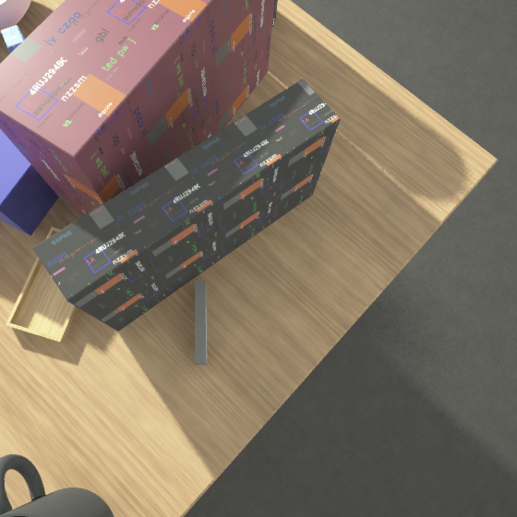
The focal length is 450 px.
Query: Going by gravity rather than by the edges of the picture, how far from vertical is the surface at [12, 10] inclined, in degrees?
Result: 8°.
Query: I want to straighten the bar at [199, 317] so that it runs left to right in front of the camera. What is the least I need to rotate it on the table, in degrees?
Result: 87°.
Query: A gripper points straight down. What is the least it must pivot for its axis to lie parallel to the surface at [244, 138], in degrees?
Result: 90°.
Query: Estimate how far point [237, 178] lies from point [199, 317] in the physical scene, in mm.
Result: 138 millimetres.
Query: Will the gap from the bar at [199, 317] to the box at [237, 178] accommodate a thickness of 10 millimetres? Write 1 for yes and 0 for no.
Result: 0
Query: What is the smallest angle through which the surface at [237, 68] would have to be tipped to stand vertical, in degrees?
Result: 0°.
